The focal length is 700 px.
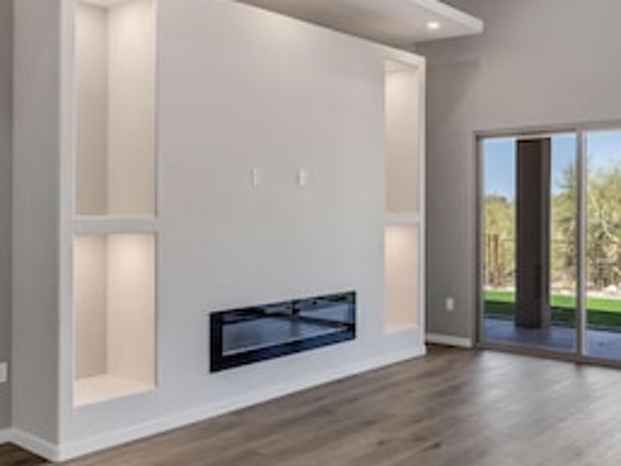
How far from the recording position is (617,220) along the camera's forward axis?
6586 millimetres

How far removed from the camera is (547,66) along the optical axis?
6.78 m

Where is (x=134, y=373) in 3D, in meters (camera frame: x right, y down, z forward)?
(-1.16, 0.92, 4.71)

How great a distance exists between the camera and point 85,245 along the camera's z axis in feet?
15.9

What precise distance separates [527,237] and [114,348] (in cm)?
426

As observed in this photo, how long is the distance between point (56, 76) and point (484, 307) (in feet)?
16.4

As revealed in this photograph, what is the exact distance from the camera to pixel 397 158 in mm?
7023

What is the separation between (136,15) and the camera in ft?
15.0

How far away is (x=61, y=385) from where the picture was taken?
405 centimetres

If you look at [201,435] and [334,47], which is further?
[334,47]

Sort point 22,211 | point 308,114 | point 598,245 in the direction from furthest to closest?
1. point 598,245
2. point 308,114
3. point 22,211

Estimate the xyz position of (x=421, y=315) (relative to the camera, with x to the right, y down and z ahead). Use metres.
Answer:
(1.11, 0.80, 7.00)

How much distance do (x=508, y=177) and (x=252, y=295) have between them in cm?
338

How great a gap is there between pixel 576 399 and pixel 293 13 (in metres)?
3.96

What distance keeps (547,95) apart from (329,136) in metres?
2.43

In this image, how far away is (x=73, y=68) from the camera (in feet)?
13.1

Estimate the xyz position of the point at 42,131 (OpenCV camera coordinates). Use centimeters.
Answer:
(-156, -60, 410)

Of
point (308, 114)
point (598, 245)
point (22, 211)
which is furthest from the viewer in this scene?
point (598, 245)

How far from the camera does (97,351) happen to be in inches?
193

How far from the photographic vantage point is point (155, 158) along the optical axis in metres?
4.49

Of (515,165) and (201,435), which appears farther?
(515,165)

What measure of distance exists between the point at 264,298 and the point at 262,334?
0.27 m

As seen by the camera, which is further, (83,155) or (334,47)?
(334,47)
